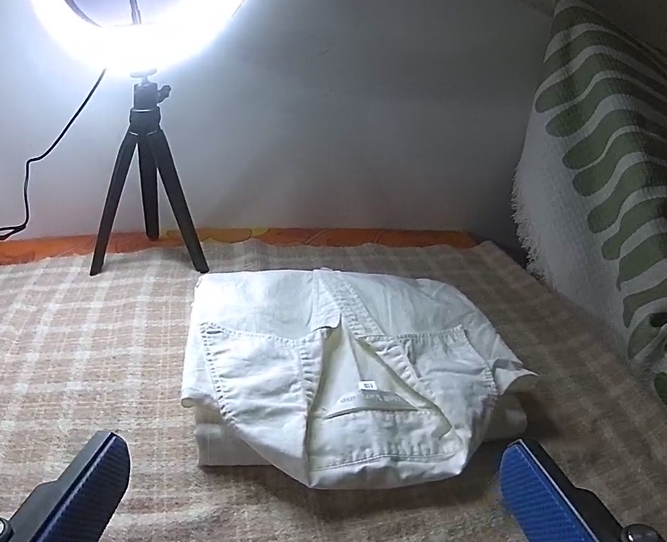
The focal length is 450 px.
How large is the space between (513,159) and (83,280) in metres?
0.644

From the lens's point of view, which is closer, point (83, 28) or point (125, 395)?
point (125, 395)

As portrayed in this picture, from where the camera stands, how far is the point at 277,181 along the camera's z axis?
2.034 feet

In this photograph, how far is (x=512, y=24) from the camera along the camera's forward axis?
58.8 centimetres

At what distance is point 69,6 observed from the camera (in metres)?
0.352

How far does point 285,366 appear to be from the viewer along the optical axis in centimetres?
30.5

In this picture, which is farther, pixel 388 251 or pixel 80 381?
pixel 388 251

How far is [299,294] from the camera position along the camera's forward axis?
394 mm

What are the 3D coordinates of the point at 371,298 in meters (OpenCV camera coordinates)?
(0.033, 0.024, 0.400)

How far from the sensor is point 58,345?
1.052 ft

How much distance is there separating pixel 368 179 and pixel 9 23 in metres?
0.548

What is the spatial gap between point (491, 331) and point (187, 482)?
0.279 m

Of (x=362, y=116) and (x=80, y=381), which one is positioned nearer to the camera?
(x=80, y=381)

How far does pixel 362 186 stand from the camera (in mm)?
667

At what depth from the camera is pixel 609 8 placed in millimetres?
586

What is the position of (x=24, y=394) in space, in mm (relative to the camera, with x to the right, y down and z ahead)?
(-223, 86, 261)

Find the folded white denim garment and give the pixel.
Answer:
(344, 368)

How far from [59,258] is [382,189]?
463 mm
